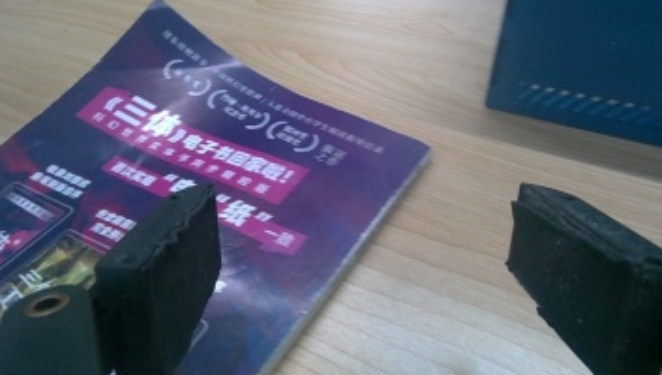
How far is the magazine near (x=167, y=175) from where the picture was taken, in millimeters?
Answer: approximately 196mm
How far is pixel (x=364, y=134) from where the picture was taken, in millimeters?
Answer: approximately 201mm
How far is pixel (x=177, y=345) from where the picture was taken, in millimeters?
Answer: approximately 68mm
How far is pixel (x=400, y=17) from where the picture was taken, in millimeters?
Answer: approximately 281mm
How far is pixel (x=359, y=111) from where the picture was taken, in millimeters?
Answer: approximately 225mm
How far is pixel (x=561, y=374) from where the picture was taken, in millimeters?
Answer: approximately 133mm
